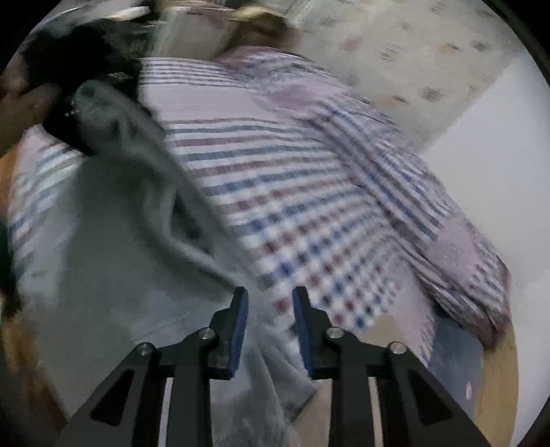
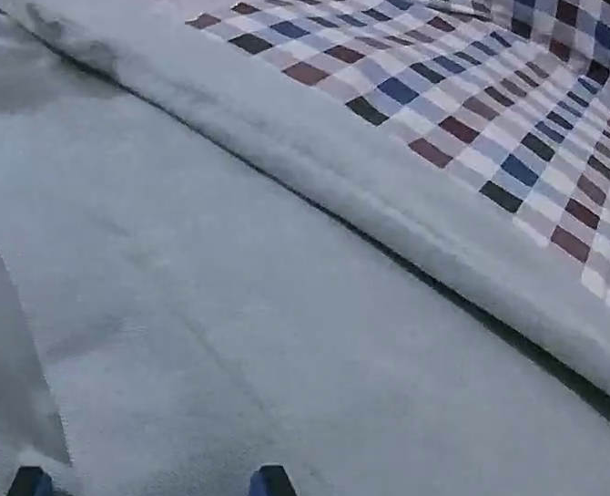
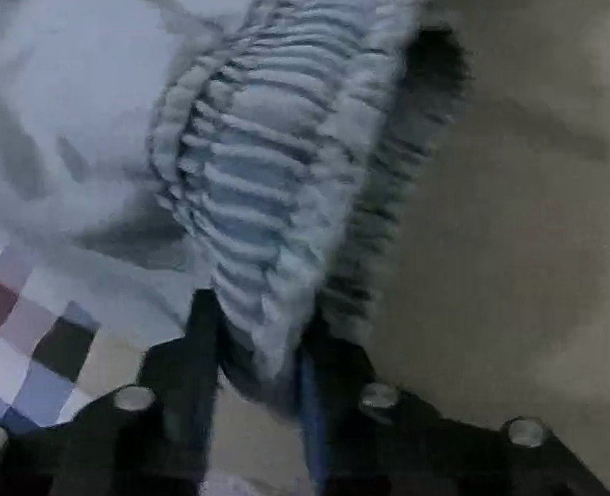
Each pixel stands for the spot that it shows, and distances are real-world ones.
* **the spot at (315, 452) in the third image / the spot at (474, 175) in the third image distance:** 10.8 centimetres
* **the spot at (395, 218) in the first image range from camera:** 69.0 centimetres
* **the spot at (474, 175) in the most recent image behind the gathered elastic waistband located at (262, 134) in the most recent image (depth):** 4.7 centimetres
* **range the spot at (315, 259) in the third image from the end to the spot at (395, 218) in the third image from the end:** 44.6 centimetres
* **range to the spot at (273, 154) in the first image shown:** 58.5 centimetres
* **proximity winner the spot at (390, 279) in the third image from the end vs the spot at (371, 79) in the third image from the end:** the spot at (390, 279) in the third image from the end
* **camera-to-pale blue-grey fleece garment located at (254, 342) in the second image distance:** 18.5 centimetres
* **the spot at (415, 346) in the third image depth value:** 13.2 centimetres
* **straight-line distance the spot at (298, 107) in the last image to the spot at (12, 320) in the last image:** 16.9 centimetres
